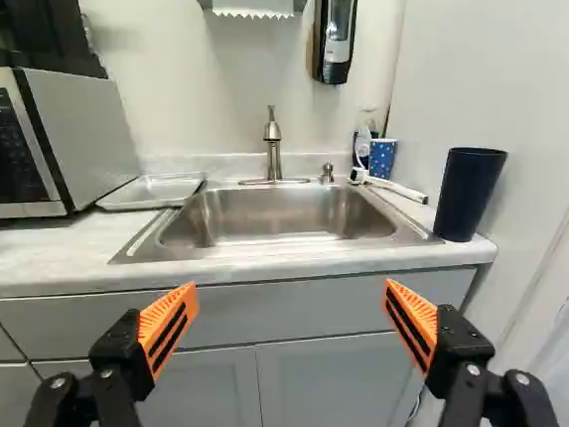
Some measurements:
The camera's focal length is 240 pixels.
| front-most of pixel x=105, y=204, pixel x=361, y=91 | pixel x=105, y=204 |
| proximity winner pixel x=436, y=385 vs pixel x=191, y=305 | pixel x=436, y=385 |
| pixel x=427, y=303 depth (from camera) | 141 mm |
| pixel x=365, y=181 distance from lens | 824 mm |
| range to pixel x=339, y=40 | 748 mm |
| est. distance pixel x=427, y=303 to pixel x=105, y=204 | 743 mm |
